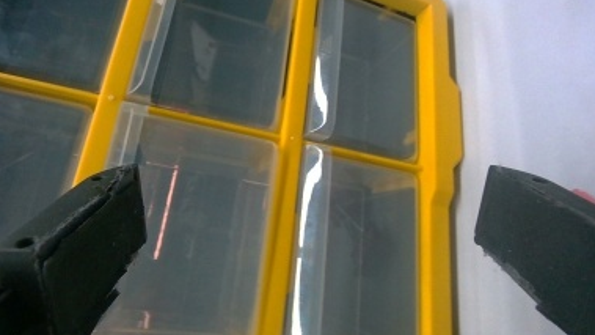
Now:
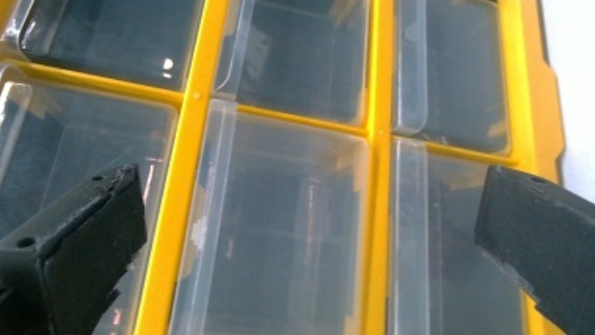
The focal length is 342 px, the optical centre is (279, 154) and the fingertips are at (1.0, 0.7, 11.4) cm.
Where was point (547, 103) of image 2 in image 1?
[450, 115]
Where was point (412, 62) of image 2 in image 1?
[326, 72]
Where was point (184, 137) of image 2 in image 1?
[94, 137]
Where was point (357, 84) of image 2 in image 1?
[275, 91]
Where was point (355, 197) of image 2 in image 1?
[264, 198]
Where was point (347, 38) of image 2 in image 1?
[277, 47]
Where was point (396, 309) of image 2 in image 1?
[295, 305]
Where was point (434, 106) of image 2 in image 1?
[362, 114]
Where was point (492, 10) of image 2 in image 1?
[411, 27]
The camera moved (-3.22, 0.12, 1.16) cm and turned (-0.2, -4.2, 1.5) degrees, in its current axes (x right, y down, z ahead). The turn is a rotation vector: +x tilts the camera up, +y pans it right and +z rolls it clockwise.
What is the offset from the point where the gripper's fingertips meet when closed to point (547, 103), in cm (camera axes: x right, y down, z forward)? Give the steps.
In image 1: (450, 115)
Lens distortion: small
Corrected for the turn = (450, 115) rotated by (0.2, 4.2, -1.5) degrees = (482, 107)
Shift in x = 482 − 547 = -65 px
Pixels from centre = 482 − 279 = 203 px
Depth = (focal length × move right − pixels from centre × move ahead) ÷ shift = (342 × (-3.22) − 203 × 1.16) ÷ (-65) = (-1101.24 − 235.48) ÷ (-65) = -1336.72 ÷ (-65) = 20.6 cm
Right of the camera ≈ 16.3 cm
Down from the camera ≈ -3.1 cm
Offset = (right, down, depth) − fingertips = (16.3, -3.1, 20.6) − (1.0, 0.7, 11.4) = (15.3, -3.8, 9.2) cm
Would the fingertips close on that exact spot? no
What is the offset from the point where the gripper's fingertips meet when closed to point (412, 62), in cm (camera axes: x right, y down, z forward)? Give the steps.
In image 1: (326, 72)
Lens distortion: small
Corrected for the turn = (326, 72) rotated by (0.2, 4.2, -1.5) degrees = (350, 68)
Shift in x = 350 − 412 = -62 px
Pixels from centre = 350 − 279 = 71 px
Depth = (focal length × move right − pixels from centre × move ahead) ÷ shift = (342 × (-3.22) − 71 × 1.16) ÷ (-62) = (-1101.24 − 82.36) ÷ (-62) = -1183.6 ÷ (-62) = 19.1 cm
Right of the camera = (x − centre x) × depth ÷ focal length = (412 − 279) × 19.1 ÷ 342 = 7.4 cm
Down from the camera = (y − centre y) × depth ÷ focal length = (62 − 154) × 19.1 ÷ 342 = -5.1 cm
Offset = (right, down, depth) − fingertips = (7.4, -5.1, 19.1) − (1.0, 0.7, 11.4) = (6.4, -5.8, 7.7) cm
Would the fingertips close on that exact spot? no
